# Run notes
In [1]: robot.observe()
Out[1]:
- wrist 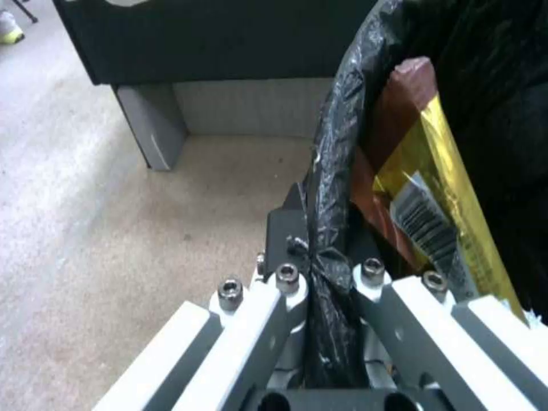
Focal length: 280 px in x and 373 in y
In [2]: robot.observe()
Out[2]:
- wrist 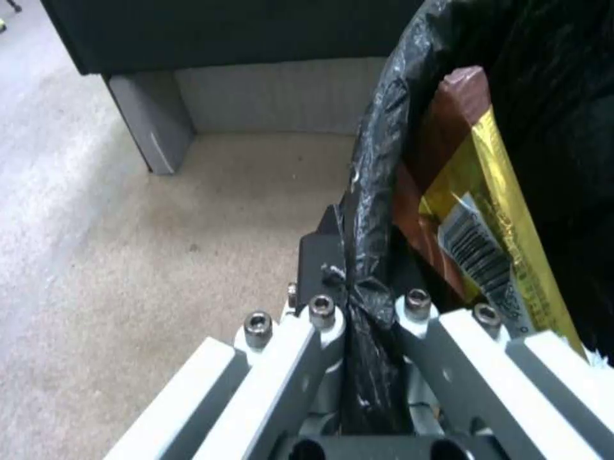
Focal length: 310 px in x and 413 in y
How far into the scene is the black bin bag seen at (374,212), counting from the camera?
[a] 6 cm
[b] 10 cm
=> b
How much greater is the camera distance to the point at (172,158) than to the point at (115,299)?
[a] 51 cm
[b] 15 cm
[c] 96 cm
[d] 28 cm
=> b
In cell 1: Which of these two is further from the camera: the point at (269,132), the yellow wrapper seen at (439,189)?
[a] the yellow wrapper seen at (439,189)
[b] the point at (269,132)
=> b
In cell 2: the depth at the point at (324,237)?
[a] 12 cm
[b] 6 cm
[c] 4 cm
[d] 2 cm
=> a
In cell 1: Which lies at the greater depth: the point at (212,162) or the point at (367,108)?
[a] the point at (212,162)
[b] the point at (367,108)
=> a
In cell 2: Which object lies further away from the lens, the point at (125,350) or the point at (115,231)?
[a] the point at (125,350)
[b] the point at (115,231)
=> b
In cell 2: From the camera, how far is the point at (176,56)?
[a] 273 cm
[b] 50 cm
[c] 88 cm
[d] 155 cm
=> b
